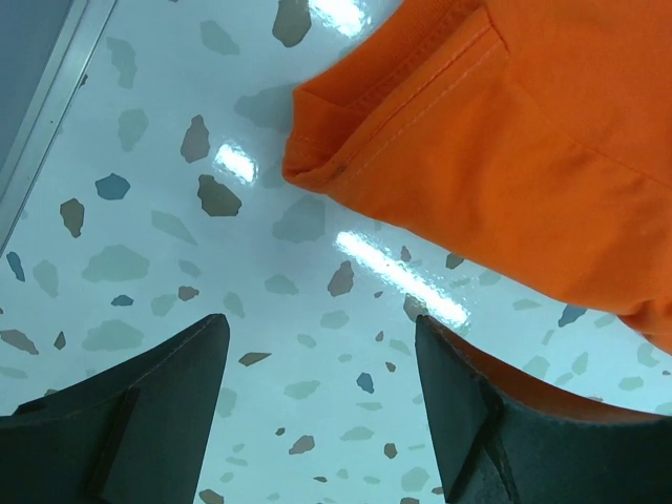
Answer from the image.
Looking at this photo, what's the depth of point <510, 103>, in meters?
About 0.166 m

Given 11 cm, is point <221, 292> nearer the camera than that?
Nope

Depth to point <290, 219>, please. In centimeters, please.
About 19.4 cm

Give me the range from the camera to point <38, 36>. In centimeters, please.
About 16.7 cm

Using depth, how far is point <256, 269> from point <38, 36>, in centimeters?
About 13.3 cm

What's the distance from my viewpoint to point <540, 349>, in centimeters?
About 22.7 cm

